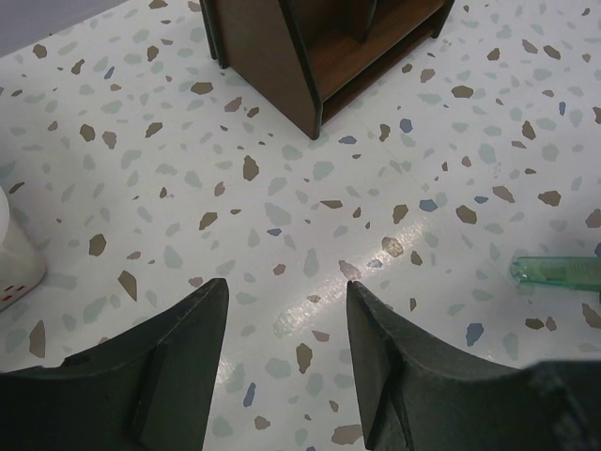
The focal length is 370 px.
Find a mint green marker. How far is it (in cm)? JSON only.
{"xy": [577, 272], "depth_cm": 28.3}
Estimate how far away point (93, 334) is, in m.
0.272
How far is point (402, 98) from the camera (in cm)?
35.0
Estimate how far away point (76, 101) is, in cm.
34.6
